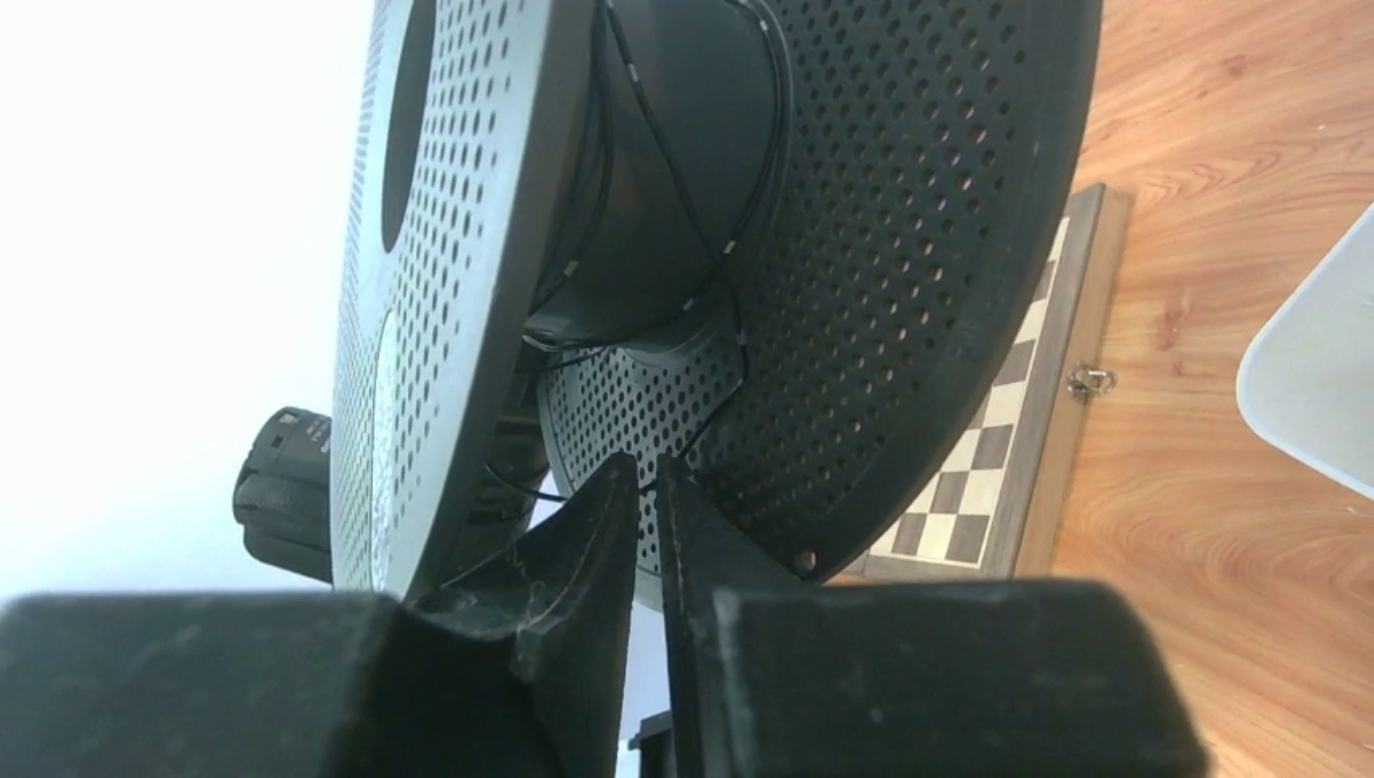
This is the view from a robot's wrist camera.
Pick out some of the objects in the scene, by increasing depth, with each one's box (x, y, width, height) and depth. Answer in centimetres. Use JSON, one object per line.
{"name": "white plastic container", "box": [1236, 206, 138, 293], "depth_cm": 24.6}
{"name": "wooden chessboard", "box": [846, 183, 283, 397], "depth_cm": 42.3}

